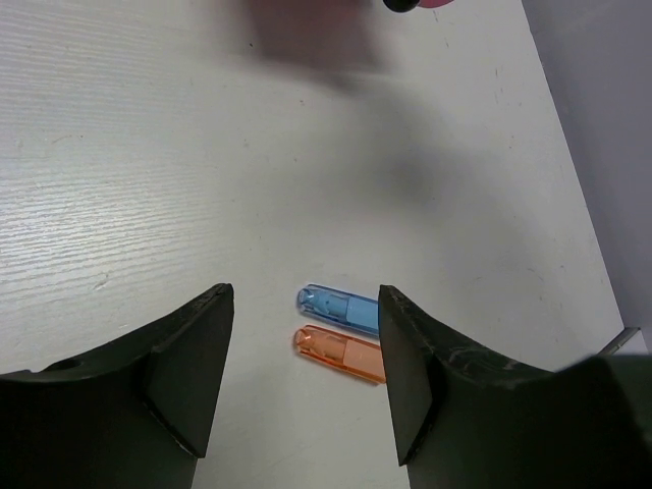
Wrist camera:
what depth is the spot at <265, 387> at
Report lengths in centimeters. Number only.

25.8

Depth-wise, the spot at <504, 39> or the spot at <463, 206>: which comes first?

spot at <463, 206>

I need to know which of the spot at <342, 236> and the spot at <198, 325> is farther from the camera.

spot at <342, 236>

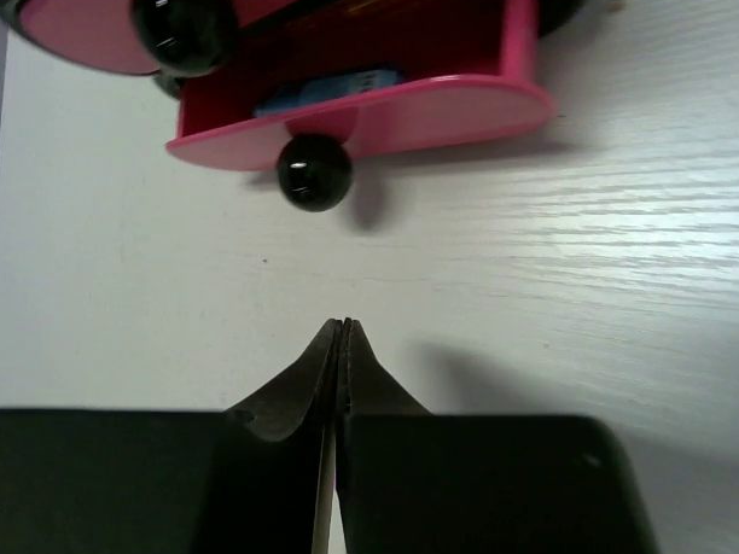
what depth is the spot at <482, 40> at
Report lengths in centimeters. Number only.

16.9

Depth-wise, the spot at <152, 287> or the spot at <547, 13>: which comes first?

spot at <547, 13>

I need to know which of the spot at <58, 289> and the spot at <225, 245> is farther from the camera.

spot at <58, 289>

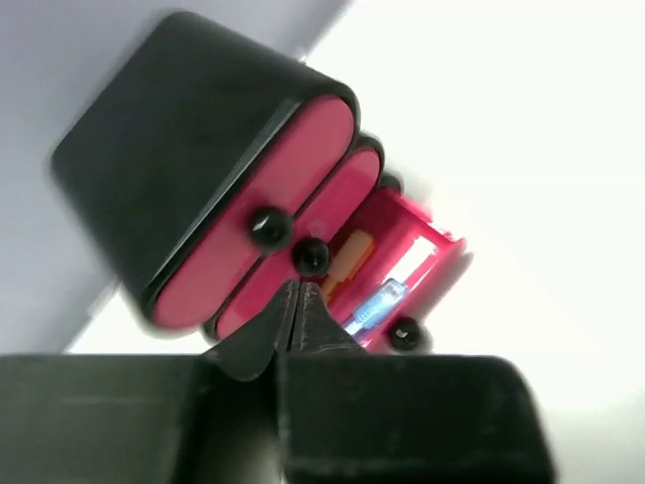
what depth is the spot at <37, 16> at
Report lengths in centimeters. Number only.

33.0

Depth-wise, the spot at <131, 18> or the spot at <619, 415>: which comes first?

spot at <619, 415>

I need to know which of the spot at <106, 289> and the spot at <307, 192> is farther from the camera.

spot at <106, 289>

